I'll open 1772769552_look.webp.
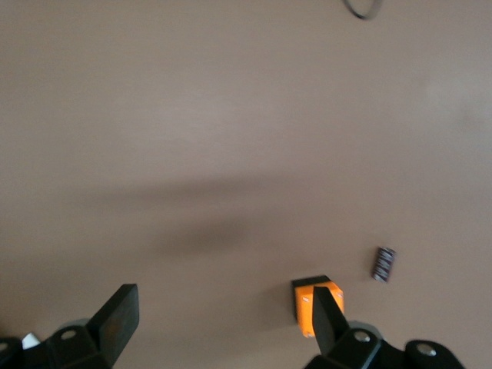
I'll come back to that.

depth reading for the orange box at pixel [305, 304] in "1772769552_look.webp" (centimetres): 50.4
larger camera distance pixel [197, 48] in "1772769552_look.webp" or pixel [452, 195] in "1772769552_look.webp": pixel [452, 195] in "1772769552_look.webp"
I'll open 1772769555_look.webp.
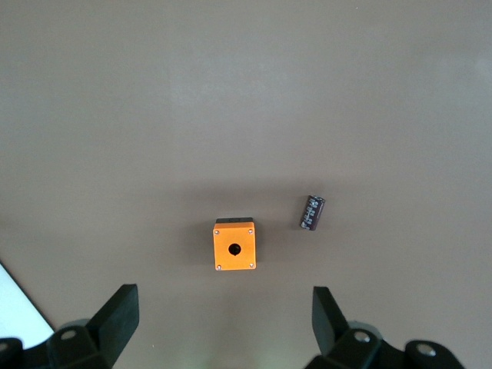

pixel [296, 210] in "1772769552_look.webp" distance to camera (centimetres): 54.3
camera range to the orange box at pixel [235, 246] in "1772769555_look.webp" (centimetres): 54.1
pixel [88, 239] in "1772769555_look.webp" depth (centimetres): 57.8
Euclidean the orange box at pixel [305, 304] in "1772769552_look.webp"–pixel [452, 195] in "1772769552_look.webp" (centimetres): 36.9
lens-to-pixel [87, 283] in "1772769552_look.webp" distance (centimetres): 50.4
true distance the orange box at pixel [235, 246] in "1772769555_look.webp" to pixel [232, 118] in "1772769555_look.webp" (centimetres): 23.4
